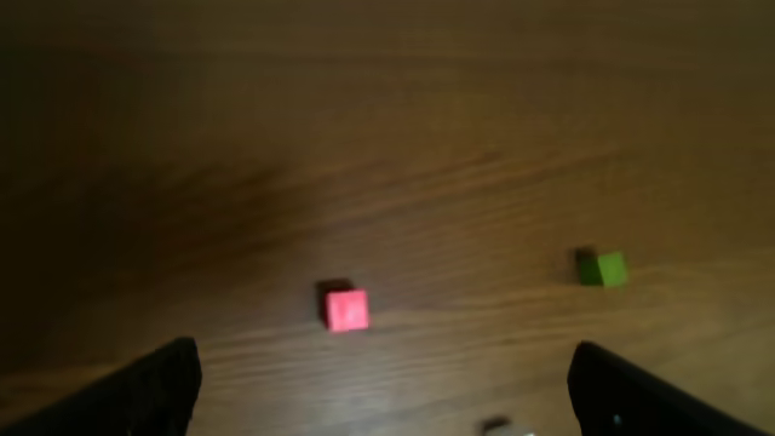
Query: Is the pink cube at (x=345, y=302) wider than 50 millimetres in width? True or false?
Result: false
Query: Is the green cube at (x=601, y=268) found to the left or right of the pink cube at (x=345, y=302) in this wrist-cam image?
Result: right
Query: So the gripper opens to 60 millimetres. Is the green cube at (x=601, y=268) too wide for it? True or false?
Result: false
